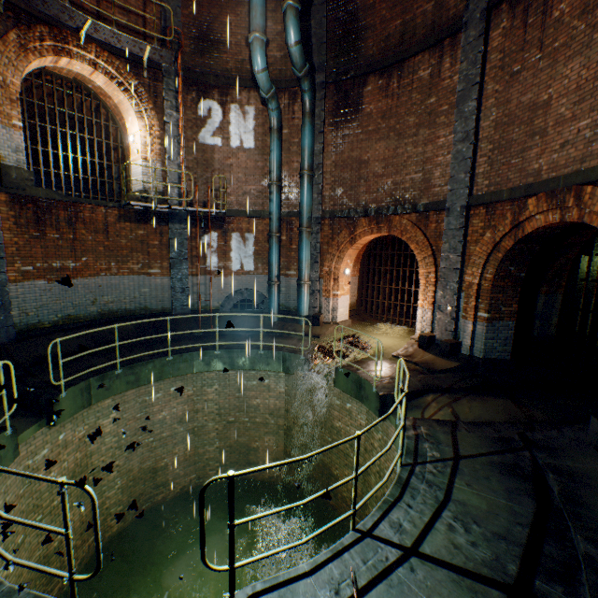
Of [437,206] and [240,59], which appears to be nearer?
[437,206]

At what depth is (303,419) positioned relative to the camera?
33.2 feet

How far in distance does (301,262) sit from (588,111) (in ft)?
28.5

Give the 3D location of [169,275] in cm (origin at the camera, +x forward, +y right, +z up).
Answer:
(1207, -522, 96)

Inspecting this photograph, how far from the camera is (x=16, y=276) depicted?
8664 mm

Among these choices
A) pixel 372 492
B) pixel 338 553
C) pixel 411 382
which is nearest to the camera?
pixel 338 553

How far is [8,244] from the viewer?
8.45m

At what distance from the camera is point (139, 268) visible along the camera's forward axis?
37.5 ft

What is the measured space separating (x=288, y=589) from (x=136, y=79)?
1406cm

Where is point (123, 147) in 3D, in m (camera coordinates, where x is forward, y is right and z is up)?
(13.03, -7.64, 6.62)

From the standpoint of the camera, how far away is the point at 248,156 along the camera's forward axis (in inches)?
484

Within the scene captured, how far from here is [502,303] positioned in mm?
8289

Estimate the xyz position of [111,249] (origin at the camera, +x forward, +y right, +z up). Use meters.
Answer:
(10.73, -6.73, 1.76)

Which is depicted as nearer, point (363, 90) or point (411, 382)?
point (411, 382)

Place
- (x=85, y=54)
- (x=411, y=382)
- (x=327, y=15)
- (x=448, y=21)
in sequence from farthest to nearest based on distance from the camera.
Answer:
(x=327, y=15) > (x=85, y=54) > (x=448, y=21) > (x=411, y=382)

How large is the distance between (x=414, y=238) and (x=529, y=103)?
4.29m

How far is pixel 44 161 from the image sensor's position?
645 inches

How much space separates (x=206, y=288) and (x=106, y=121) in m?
8.73

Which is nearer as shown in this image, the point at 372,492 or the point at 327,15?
the point at 372,492

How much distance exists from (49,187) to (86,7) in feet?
35.5

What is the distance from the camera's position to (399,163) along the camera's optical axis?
10438 mm

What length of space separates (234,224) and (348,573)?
11.7 metres

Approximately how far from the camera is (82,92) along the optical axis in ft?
38.4
